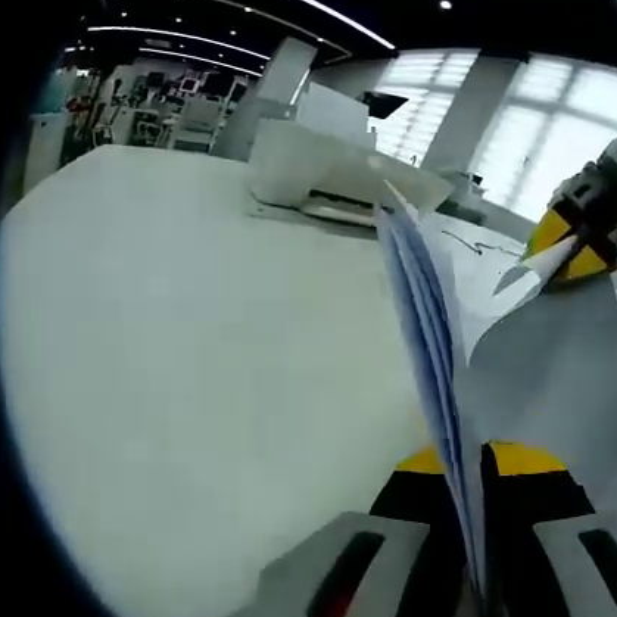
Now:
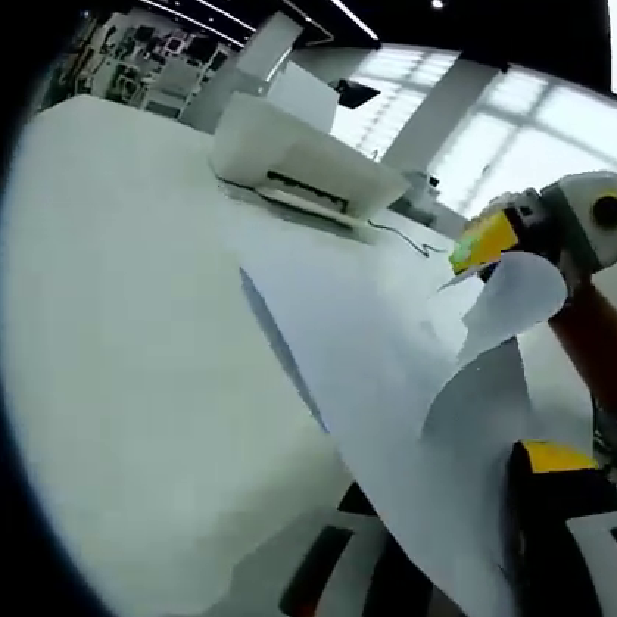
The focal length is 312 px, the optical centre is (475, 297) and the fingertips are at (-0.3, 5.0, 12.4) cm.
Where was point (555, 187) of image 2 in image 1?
[606, 155]
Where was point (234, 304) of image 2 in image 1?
[285, 318]
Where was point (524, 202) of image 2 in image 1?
[584, 180]
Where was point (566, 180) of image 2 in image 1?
[611, 146]
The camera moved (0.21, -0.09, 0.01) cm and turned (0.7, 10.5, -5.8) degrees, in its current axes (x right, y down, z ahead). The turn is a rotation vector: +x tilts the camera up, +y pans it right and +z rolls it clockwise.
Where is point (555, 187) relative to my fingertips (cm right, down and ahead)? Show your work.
Same point in image 1: (606, 155)
Lens distortion: too large to triangulate
Depth ≈ 22.0 cm
Right of the camera ≈ 6.1 cm
Down from the camera ≈ -8.3 cm
From the fingertips = (right, down, depth) − fingertips = (6.1, -8.3, 22.0) − (-0.3, 5.0, 12.4) = (6.4, -13.3, 9.6) cm
Between the fingers? no
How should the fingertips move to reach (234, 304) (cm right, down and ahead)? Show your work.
Same point in image 1: (285, 318)
Lens distortion: too large to triangulate
Depth ≈ 17.8 cm
Right of the camera ≈ -17.6 cm
Down from the camera ≈ 0.5 cm
From the fingertips = (right, down, depth) − fingertips = (-17.6, 0.5, 17.8) − (-0.3, 5.0, 12.4) = (-17.3, -4.5, 5.4) cm
Between the fingers? no
